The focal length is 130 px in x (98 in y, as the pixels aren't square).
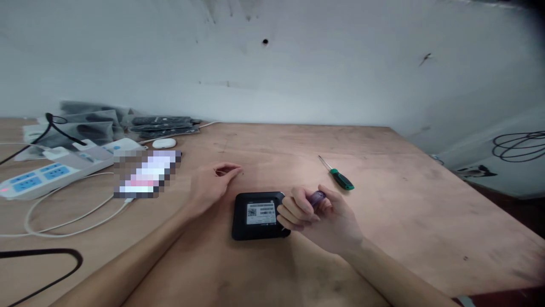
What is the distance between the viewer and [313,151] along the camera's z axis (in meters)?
0.450

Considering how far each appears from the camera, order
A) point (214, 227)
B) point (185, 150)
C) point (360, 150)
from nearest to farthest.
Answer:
point (214, 227) → point (185, 150) → point (360, 150)

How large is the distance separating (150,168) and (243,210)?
290 millimetres

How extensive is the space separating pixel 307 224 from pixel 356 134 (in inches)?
20.43

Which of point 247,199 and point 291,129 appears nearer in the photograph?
point 247,199

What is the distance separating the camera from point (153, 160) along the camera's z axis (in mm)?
353

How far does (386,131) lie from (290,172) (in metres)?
0.560

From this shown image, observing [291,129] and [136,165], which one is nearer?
[136,165]

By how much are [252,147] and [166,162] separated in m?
0.248

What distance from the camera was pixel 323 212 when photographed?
214 mm

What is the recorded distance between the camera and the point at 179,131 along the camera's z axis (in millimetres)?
442

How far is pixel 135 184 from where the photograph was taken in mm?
334

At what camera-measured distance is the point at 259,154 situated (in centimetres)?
41.3

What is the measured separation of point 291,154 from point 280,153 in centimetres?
3.6

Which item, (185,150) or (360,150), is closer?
(185,150)

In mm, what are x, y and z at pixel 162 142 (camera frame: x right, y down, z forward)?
(-332, -47, 407)

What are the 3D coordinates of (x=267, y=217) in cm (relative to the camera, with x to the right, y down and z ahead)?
(-0.8, 16.5, 26.7)

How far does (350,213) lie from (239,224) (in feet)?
0.647

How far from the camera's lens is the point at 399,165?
1.455 ft

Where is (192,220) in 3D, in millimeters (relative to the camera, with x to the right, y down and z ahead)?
(-132, 144, 222)

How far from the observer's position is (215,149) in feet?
1.382

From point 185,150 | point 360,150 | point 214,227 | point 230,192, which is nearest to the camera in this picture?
point 214,227

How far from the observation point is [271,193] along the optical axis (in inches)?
12.19
